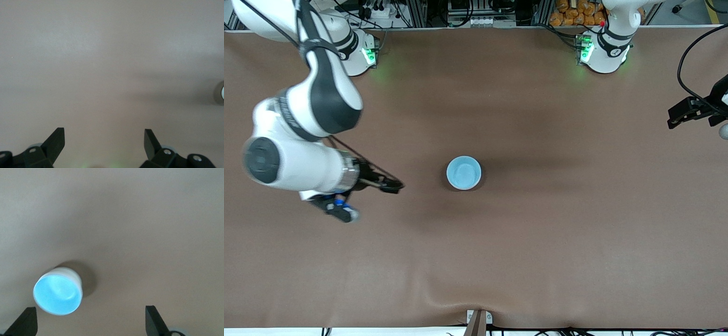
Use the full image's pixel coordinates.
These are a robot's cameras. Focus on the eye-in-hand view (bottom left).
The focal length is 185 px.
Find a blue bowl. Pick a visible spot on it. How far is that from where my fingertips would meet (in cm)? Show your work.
Where the fingertips would meet: pixel (91, 309), depth ~ 16.4 cm
Blue bowl: pixel (58, 293), depth ~ 48.4 cm
Forward = object depth - fingertip depth = 48.4 - 16.4 = 32.0 cm
Right of the fingertips ~ -10.8 cm
Down from the fingertips ~ 7.7 cm
Total distance = sqrt(forward**2 + right**2 + down**2) = sqrt(32.0**2 + (-10.8)**2 + 7.7**2) = 34.6 cm
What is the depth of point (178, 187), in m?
0.38
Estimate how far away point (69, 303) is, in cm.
47.6
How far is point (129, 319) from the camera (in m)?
0.54
